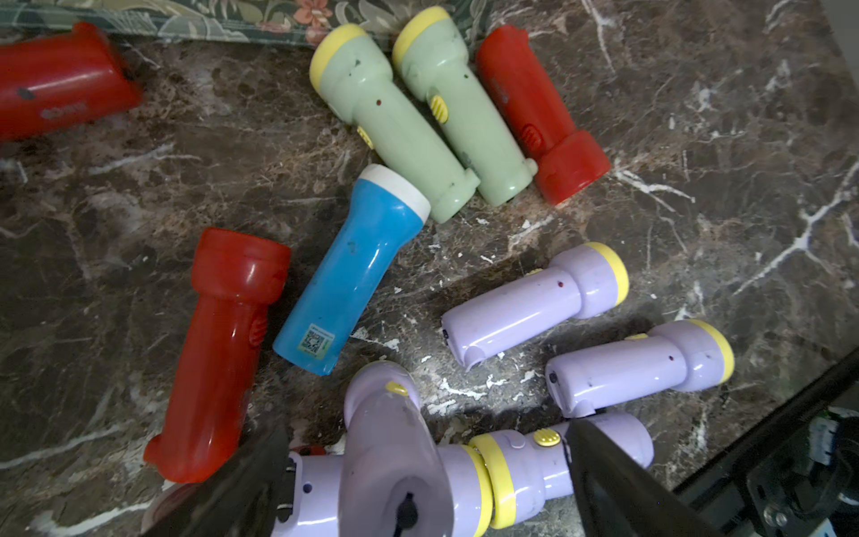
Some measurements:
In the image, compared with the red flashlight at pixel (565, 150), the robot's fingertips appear lower.
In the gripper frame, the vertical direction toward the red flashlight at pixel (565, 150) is up.
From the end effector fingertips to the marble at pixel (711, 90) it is 0.389 m.
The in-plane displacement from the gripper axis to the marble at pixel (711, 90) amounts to 0.271 m right and 0.101 m up.
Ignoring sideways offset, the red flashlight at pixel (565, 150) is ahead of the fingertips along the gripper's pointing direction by 0.151 m.
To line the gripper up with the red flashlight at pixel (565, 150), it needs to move 0.094 m right.
